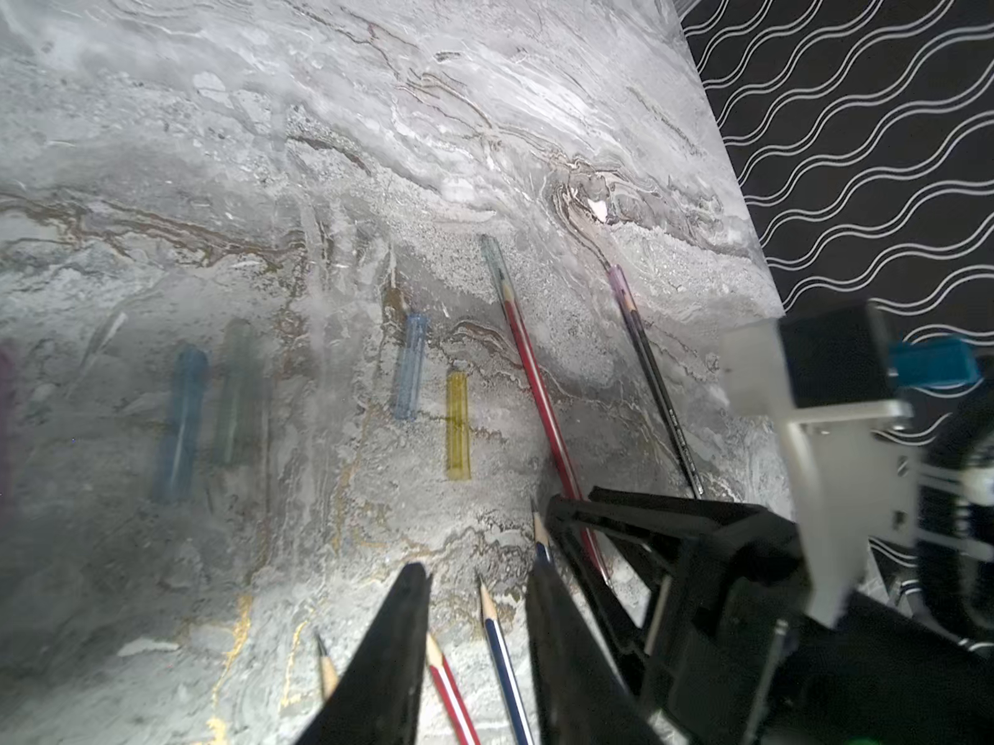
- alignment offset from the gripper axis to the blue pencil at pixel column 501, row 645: Right by 9 millimeters / down by 98 millimeters
